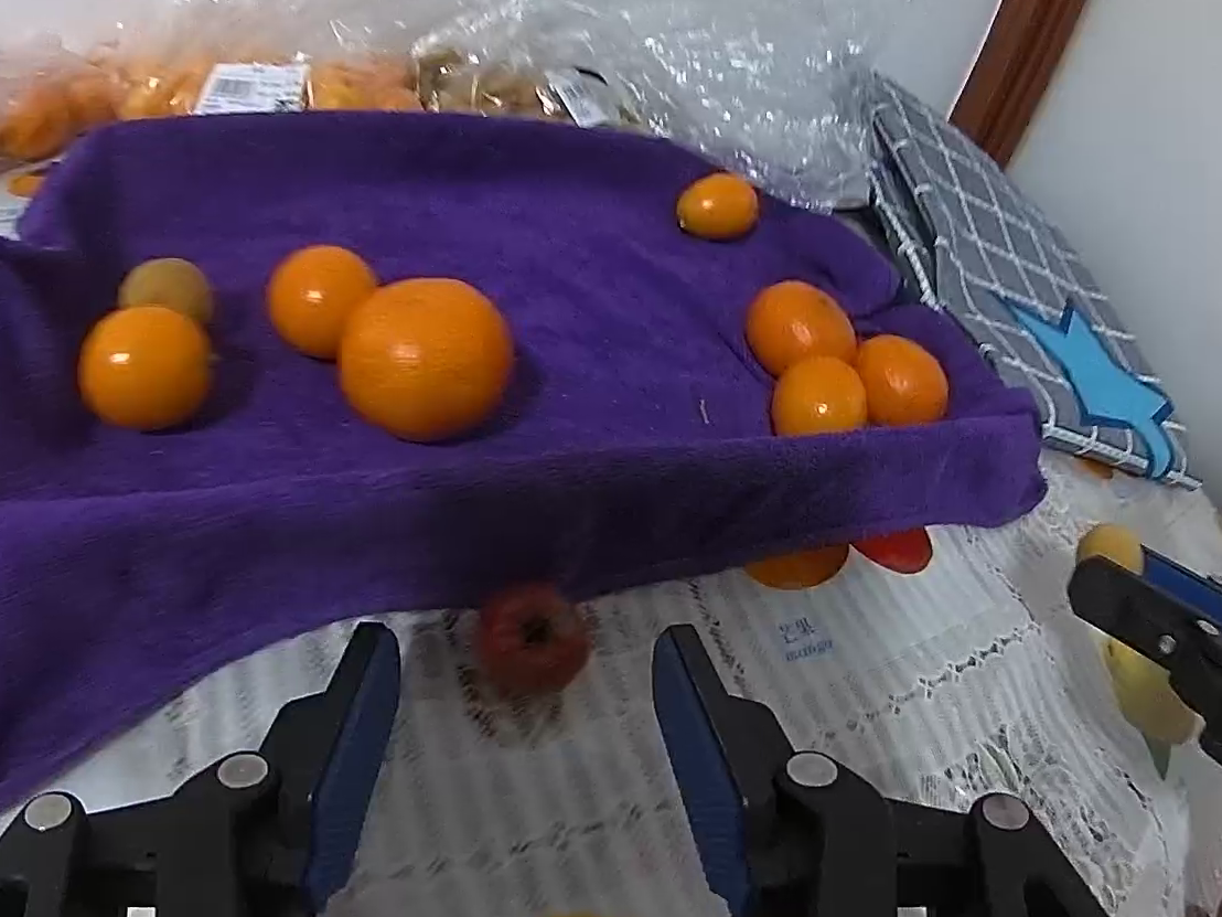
Please work out how wide the small dark red fruit @ (533, 646) is. Report lengths in cm. 2.2 cm
Which is nearer in depth, the small dark red fruit @ (533, 646) or the purple towel? The purple towel
For this image, determine the depth of the grey checked cloth. Report lengths in cm. 34.7 cm
